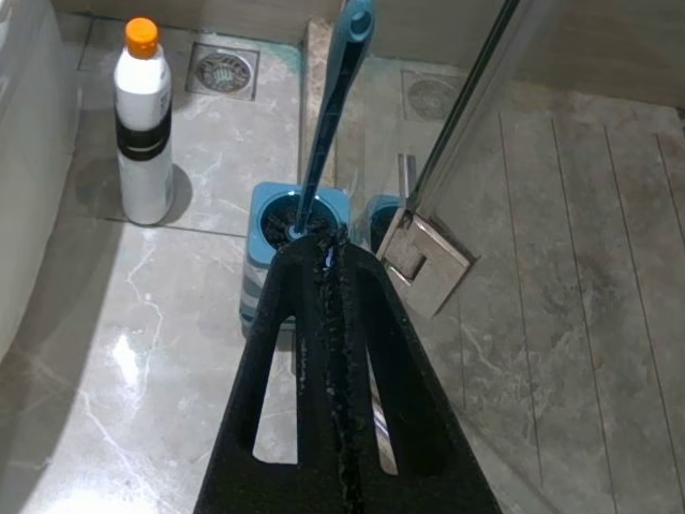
front-most of the surface at x=153, y=376, the floor drain located at x=221, y=71: the surface at x=153, y=376
sensor-to-surface at x=254, y=9 distance: 1032 mm
the surface at x=112, y=414 depth value: 722 mm
the surface at x=5, y=365 depth from viewpoint: 709 mm
Euclidean distance the surface at x=153, y=376 to the floor drain located at x=221, y=71: 488 mm
range the surface at x=112, y=414 to the surface at x=580, y=484: 502 mm
Distance (the surface at x=5, y=365, the surface at x=53, y=134): 280 mm
